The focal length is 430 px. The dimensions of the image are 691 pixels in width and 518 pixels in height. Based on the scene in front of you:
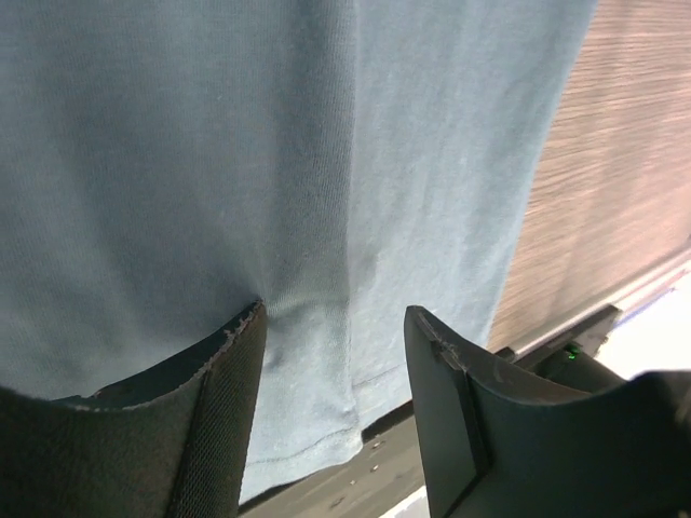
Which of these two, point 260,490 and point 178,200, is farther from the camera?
point 260,490

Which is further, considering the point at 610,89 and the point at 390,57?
the point at 610,89

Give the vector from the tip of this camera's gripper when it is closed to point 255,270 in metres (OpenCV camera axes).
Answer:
(-0.027, -0.015, -0.009)

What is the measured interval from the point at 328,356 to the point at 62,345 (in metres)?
0.094

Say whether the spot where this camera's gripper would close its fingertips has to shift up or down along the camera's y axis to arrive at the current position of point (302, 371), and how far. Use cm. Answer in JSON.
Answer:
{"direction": "down", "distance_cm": 2.7}

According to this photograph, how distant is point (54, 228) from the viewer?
0.102 metres

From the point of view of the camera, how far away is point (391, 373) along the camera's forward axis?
8.67 inches

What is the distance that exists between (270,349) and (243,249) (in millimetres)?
45

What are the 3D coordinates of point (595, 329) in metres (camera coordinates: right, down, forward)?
(0.224, 0.061, 0.378)

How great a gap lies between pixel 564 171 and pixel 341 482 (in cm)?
22.3

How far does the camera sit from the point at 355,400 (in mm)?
211

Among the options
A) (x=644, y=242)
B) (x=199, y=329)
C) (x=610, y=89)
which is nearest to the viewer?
(x=199, y=329)

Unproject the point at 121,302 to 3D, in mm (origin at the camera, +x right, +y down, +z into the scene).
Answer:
(-65, 12, 121)

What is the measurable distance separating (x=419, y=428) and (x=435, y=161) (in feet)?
0.323

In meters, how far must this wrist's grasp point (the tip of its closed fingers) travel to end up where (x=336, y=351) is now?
0.033

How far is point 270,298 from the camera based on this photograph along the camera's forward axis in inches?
5.83

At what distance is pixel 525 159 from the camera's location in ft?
0.656

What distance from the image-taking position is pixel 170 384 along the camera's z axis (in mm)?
79

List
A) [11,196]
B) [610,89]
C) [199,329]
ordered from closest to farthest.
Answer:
[11,196] < [199,329] < [610,89]

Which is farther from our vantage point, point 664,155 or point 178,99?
point 664,155

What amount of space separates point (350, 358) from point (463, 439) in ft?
0.378

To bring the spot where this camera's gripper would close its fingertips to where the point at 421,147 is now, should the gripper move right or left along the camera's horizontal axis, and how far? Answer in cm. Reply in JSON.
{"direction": "right", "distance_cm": 3.1}

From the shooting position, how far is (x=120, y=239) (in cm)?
11.2

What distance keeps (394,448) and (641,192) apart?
254mm

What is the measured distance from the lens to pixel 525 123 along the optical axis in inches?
7.35

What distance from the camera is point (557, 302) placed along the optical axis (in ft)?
1.038

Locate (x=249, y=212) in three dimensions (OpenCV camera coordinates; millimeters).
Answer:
(-29, -15, 129)
